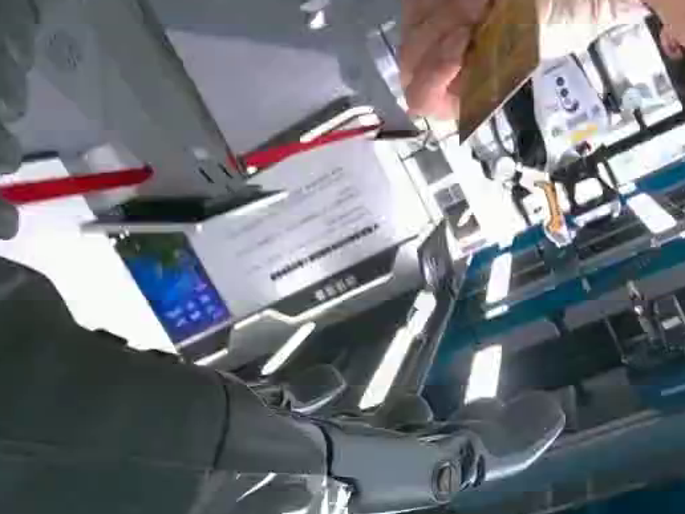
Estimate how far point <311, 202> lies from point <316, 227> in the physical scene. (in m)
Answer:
0.35
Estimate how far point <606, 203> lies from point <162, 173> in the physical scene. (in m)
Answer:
1.54
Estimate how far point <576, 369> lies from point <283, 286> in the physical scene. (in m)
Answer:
5.31
